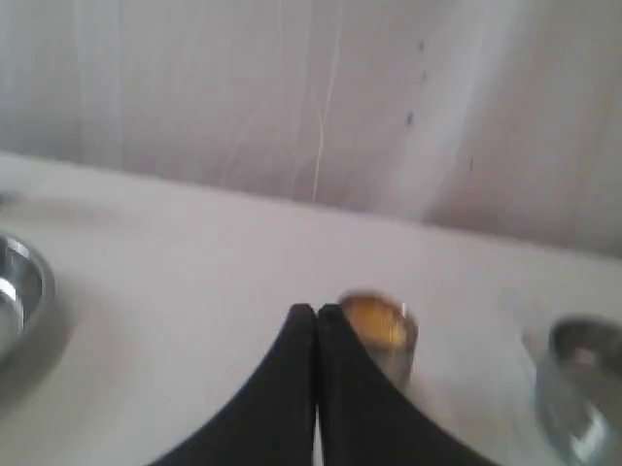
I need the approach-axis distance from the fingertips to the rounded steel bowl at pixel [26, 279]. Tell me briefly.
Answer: 279 mm.
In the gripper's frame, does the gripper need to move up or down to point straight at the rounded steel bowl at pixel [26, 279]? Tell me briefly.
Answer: Move down.
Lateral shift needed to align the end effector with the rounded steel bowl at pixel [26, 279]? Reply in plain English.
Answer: 252 mm to the left to line up with the rounded steel bowl at pixel [26, 279].
